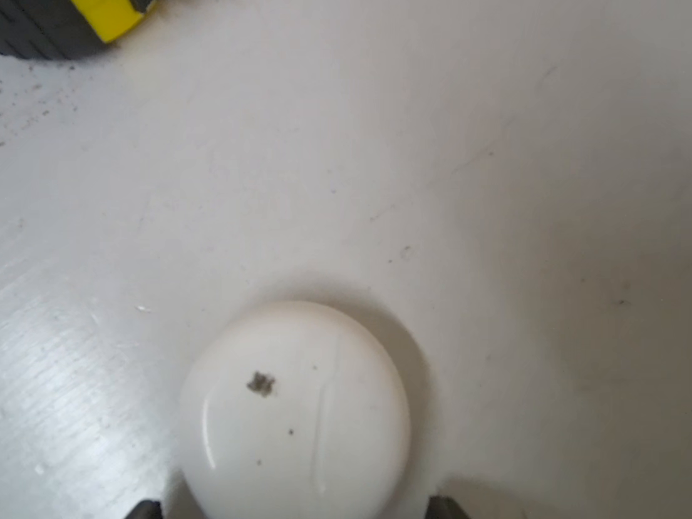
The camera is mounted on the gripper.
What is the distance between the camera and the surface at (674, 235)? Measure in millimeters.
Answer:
Its depth is about 120 mm.
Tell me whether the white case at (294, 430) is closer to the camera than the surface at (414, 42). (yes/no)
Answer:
yes
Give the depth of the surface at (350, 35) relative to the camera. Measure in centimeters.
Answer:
Approximately 11.9 cm.
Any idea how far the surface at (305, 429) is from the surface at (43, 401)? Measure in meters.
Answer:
Around 0.066 m.
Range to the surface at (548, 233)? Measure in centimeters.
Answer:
11.7 cm from the camera.
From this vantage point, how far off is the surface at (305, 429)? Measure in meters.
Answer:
0.088 m.
